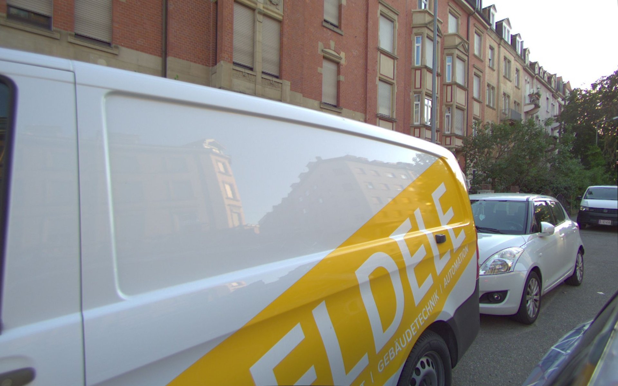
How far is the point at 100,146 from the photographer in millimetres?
1066

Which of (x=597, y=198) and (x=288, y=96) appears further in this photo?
(x=597, y=198)

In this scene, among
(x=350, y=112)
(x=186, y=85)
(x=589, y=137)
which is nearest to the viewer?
(x=186, y=85)

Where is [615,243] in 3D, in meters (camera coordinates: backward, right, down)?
(-9.53, 9.26, 1.56)

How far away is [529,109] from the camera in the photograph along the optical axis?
35691 mm

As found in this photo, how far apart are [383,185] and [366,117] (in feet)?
1.21

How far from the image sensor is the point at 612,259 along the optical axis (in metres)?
7.18

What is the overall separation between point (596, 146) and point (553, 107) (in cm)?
1408

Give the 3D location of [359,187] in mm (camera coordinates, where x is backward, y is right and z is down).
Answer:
(-1805, 307, -12)

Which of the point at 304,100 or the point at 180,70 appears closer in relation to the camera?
the point at 180,70

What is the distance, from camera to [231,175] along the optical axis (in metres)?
1.14

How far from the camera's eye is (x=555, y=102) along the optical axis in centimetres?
4448

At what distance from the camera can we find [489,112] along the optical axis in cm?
2820

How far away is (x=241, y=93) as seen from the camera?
50.4 inches

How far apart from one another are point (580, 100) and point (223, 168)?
4724 centimetres

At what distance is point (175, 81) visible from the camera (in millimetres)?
1184

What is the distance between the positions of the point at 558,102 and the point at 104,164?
58784 mm

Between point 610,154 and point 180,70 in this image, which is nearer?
point 180,70

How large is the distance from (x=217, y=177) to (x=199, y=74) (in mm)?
340

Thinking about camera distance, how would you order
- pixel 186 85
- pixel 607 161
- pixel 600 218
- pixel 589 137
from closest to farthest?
pixel 186 85
pixel 600 218
pixel 607 161
pixel 589 137

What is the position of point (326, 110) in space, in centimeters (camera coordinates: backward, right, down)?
(-163, 11, -39)

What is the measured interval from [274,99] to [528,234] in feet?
13.1

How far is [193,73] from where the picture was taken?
108 cm
